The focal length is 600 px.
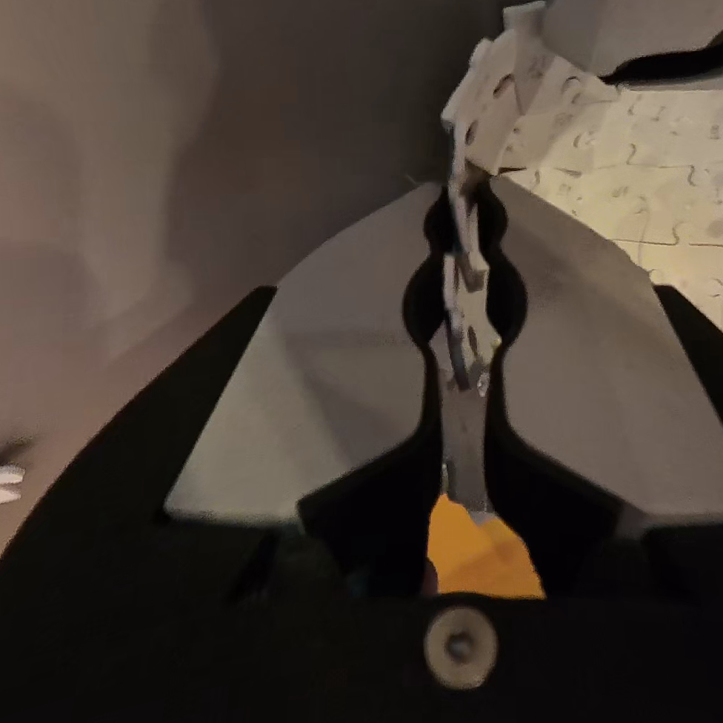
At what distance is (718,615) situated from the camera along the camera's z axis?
0.172 ft

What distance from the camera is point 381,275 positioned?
0.10m

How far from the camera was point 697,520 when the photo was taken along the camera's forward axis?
0.06 metres

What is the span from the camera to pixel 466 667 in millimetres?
55

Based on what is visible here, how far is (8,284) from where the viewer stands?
0.12 metres

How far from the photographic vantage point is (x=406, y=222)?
0.347 ft

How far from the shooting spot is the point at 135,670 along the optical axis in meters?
0.06

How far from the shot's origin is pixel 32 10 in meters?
0.08

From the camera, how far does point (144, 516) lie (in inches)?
2.85
